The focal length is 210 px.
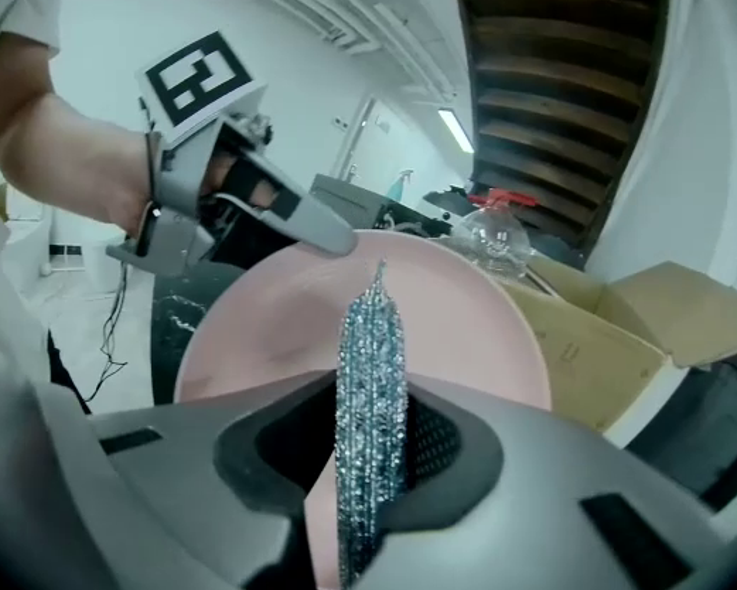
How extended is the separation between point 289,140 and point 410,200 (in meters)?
2.249

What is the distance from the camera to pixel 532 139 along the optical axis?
116.3cm

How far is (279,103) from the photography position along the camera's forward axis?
1.449 m

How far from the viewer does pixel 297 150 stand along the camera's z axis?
1866mm

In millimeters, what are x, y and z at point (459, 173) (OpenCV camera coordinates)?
(1913, -2500, 3835)

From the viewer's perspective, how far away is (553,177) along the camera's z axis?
1270mm

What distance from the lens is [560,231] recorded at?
1.587 metres

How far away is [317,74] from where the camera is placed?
143.7 cm

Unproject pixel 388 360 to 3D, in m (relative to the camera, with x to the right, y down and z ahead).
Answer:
(0.008, 0.025, 0.082)

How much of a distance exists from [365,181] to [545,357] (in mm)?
2867

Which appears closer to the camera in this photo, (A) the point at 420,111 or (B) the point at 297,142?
(B) the point at 297,142

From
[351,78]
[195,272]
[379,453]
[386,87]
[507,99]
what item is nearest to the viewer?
[379,453]

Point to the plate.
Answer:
(478,336)

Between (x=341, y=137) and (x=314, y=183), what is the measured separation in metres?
1.650

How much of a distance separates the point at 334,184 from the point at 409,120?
8.500ft

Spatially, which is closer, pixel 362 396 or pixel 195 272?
pixel 362 396

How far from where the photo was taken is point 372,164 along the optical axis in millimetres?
2536

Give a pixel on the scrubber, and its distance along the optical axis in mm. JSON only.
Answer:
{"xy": [371, 399], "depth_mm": 77}

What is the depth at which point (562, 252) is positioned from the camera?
96.2 centimetres
